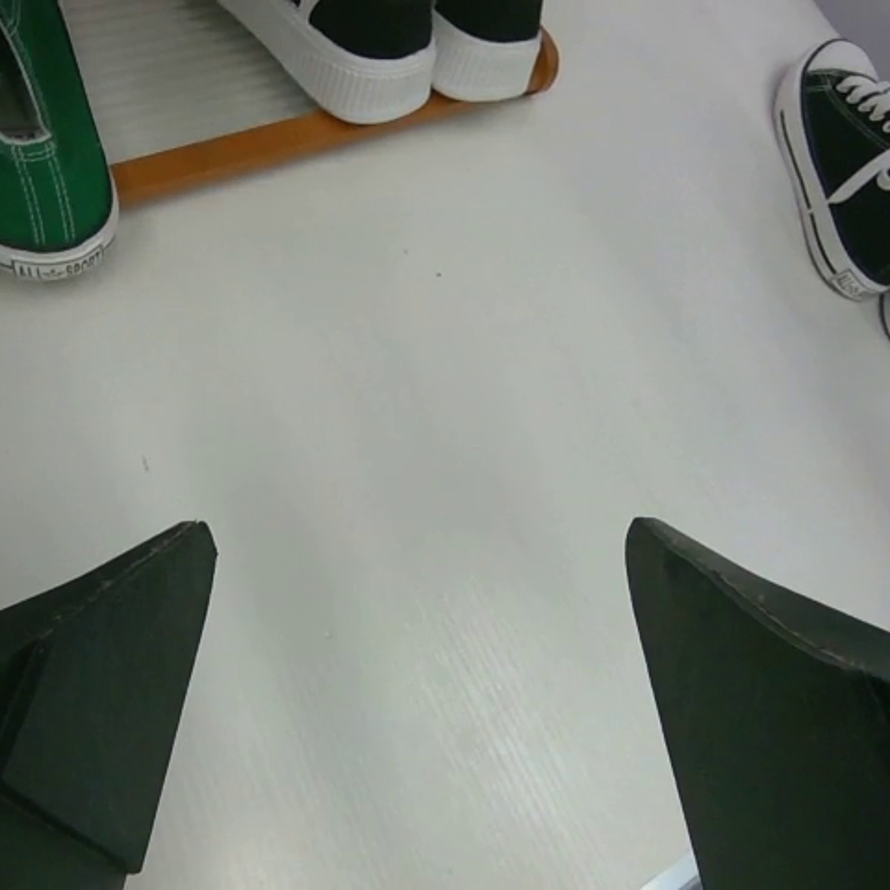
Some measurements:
Horizontally in the camera view, the space between the green shoe located at (0, 91) and the black canvas shoe located at (486, 38) lies on which side of the green shoe located at (0, 91), left or right? right
After swapping the positions of the green shoe located at (0, 91) and the black canvas shoe located at (486, 38) in an editor, which side of the green shoe located at (0, 91) is the black canvas shoe located at (486, 38) on, left or right? left
